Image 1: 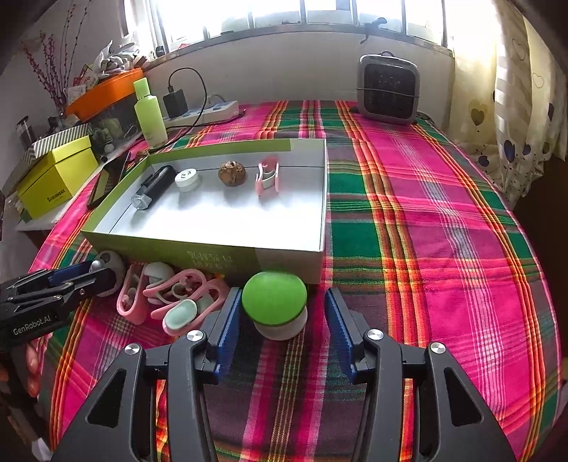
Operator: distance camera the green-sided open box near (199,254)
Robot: Roughly 133 mm.
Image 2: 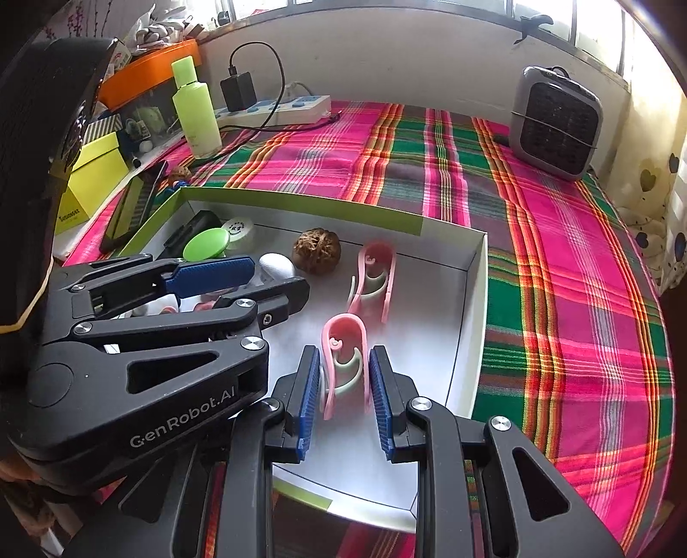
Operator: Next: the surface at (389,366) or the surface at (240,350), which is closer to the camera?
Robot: The surface at (240,350).
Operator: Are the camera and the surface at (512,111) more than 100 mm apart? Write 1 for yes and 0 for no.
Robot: 1
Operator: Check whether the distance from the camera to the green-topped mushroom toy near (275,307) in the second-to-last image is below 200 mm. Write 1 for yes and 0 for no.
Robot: 1
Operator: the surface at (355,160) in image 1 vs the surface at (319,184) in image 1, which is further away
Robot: The surface at (355,160) in image 1.
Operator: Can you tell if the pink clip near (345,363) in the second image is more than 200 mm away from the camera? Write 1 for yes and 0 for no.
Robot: 0
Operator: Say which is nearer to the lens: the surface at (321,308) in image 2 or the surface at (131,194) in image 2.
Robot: The surface at (321,308) in image 2.
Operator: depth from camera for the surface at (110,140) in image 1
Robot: Roughly 451 mm.
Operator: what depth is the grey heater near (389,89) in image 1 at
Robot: Roughly 284 mm.
